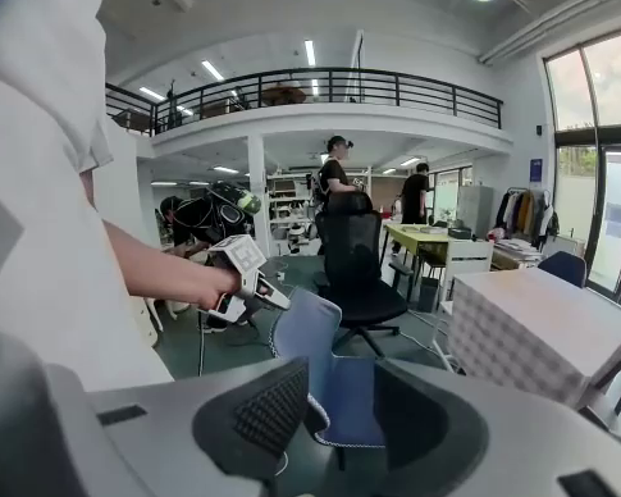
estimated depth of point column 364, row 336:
1.31 meters
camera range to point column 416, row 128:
3.01 meters
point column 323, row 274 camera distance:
1.25 meters
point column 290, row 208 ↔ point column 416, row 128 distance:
2.94 meters
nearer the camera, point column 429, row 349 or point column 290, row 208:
point column 429, row 349
